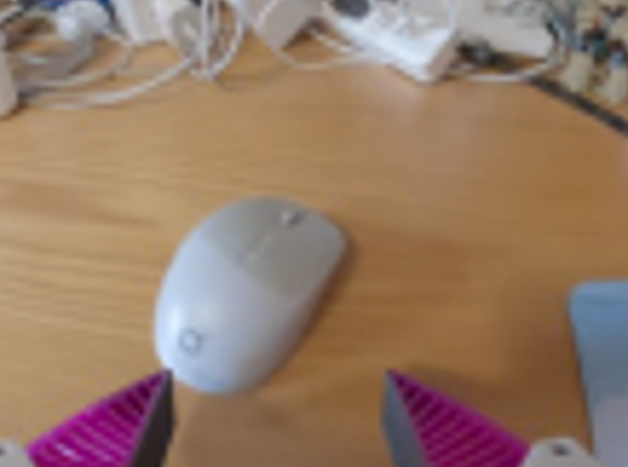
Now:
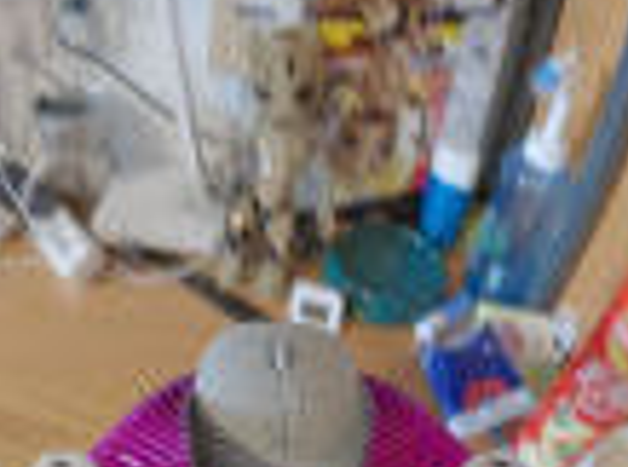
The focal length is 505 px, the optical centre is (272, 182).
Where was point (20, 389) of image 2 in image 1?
[416, 203]
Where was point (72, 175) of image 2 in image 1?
out of view
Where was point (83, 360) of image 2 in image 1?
[477, 162]
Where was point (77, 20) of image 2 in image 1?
out of view
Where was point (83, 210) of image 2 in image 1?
hidden
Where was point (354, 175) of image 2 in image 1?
out of view
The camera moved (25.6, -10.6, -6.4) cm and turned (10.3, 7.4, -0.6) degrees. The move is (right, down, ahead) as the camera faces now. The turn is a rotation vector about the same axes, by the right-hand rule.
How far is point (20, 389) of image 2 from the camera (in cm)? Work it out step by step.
Match in image 1: (416, 203)
Lens distortion: too large to triangulate
Estimated depth: about 35.5 cm
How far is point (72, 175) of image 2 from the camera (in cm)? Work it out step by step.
Match in image 1: out of view, so can't triangulate
Estimated depth: about 53.8 cm
